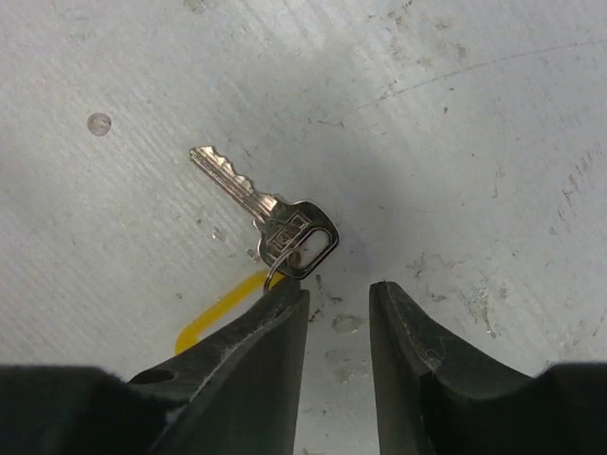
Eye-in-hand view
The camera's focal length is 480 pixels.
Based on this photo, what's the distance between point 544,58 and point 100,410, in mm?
Approximately 151 mm
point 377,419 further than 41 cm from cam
No
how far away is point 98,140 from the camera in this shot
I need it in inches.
Approximately 5.9 in
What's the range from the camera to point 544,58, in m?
Approximately 0.140 m
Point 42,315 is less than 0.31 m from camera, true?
Yes
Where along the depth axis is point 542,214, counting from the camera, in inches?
Approximately 6.0 in
